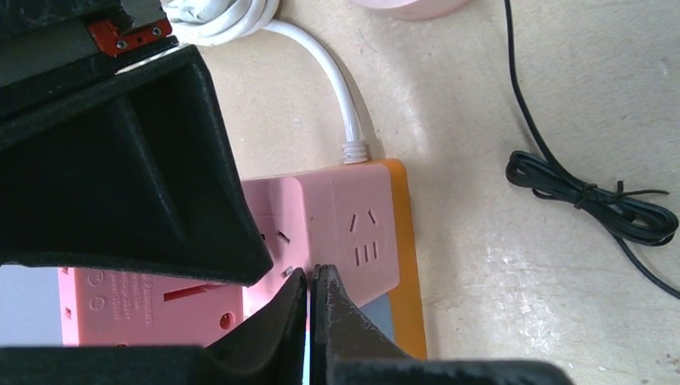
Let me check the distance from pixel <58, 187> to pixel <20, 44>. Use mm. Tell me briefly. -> Between pixel <58, 187> and pixel <20, 44>, the distance is 31 millimetres.
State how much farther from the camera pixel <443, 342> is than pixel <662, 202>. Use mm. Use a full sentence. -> The depth offset of pixel <443, 342> relative to pixel <662, 202> is 69 millimetres.
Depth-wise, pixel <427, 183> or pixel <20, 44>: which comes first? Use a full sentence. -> Comparing pixel <427, 183> and pixel <20, 44>, the smaller distance from the camera belongs to pixel <20, 44>.
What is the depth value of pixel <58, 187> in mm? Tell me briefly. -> The image puts pixel <58, 187> at a depth of 94 millimetres.
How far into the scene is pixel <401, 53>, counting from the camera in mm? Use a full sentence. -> Seen from the camera, pixel <401, 53> lies at a depth of 212 millimetres.
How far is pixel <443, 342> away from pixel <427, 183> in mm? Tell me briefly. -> Going straight from pixel <443, 342> to pixel <427, 183> covers 88 millimetres.
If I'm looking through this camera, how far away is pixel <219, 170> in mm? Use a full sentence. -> As far as I can tell, pixel <219, 170> is 127 millimetres from the camera.
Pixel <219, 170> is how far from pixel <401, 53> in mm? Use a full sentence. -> Pixel <219, 170> lies at a distance from pixel <401, 53> of about 126 millimetres.
